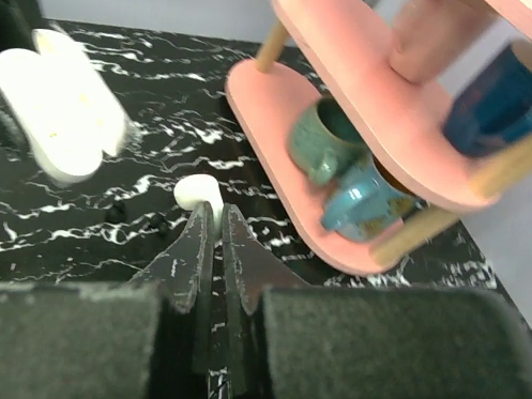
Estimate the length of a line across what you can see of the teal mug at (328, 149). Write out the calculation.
Real size ~ 9.1 cm
Edges: (302, 115), (344, 169)
Size in the image = sqrt((344 - 302)**2 + (169 - 115)**2) = 68 px
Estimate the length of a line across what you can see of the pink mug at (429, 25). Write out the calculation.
Real size ~ 8.3 cm
Edges: (406, 2), (458, 54)
Size in the image = sqrt((458 - 406)**2 + (54 - 2)**2) = 74 px
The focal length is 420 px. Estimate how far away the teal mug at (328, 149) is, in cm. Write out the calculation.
Distance = focal length * real size / size in the image = 420 * 9.1 / 68 = 56.2 cm
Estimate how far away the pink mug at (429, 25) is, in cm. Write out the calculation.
Distance = focal length * real size / size in the image = 420 * 8.3 / 74 = 47.1 cm
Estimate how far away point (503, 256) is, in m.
0.642
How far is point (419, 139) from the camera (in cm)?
44.8
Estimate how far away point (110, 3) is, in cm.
70.8
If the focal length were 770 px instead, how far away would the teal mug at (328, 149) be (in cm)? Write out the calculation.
Distance = focal length * real size / size in the image = 770 * 9.1 / 68 = 103.0 cm
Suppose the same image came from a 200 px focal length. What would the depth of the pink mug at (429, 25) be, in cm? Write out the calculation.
Distance = focal length * real size / size in the image = 200 * 8.3 / 74 = 22.4 cm
